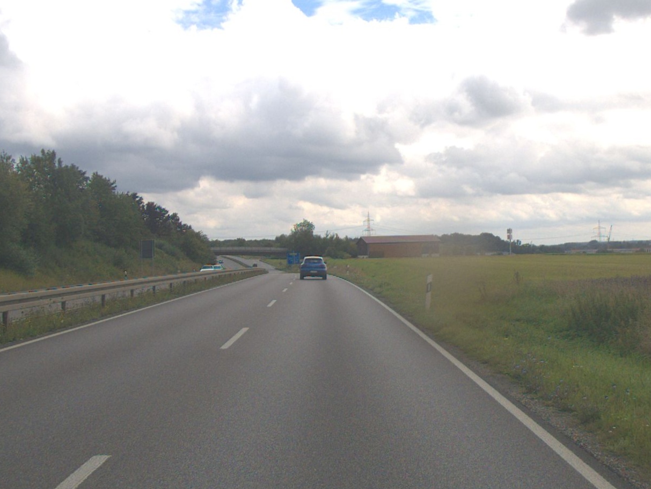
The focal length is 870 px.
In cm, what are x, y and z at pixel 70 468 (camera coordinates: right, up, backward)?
(-184, -154, -633)

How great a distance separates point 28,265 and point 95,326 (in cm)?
4373

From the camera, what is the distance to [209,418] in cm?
818

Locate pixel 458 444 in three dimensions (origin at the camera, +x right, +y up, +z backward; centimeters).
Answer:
(109, -155, -705)

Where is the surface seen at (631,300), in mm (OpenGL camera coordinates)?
(6107, -1061, -17087)

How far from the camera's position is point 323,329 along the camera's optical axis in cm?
1814

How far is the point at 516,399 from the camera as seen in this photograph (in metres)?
9.30

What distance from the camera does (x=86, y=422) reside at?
26.6ft

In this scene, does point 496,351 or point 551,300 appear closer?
point 496,351

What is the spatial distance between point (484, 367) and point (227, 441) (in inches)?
234

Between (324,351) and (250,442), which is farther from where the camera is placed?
(324,351)

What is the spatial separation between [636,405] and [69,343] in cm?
1027

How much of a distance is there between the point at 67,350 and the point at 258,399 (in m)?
6.20

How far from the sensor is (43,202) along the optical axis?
229ft

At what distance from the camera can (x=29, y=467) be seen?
6.41m

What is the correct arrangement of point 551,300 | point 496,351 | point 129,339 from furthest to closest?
1. point 551,300
2. point 129,339
3. point 496,351

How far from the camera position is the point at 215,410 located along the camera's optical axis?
8651mm

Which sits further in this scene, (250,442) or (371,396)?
(371,396)

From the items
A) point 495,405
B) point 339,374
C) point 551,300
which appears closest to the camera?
point 495,405

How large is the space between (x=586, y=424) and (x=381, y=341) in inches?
309

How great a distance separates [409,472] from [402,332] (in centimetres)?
1140

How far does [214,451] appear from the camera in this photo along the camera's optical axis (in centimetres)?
683

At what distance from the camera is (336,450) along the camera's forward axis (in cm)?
682
